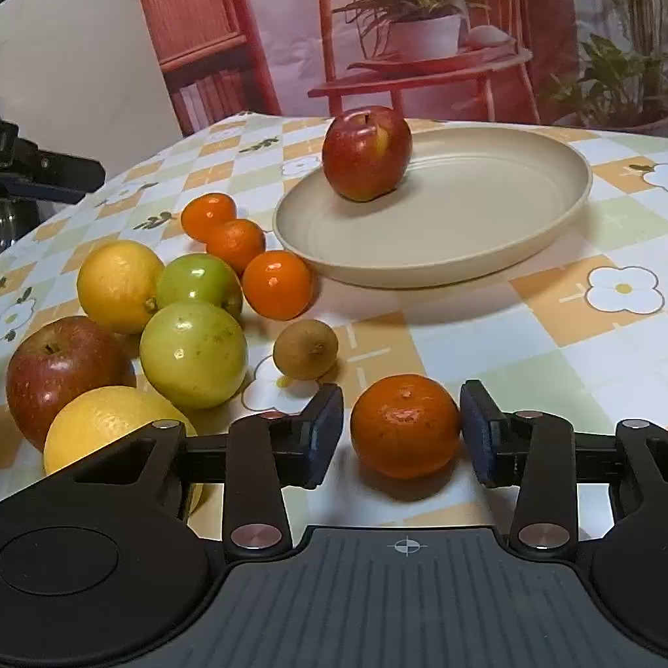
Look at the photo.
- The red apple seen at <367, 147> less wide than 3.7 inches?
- yes
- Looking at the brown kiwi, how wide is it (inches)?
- around 1 inch
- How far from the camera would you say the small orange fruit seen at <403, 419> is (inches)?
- around 5 inches
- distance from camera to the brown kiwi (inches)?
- around 8 inches
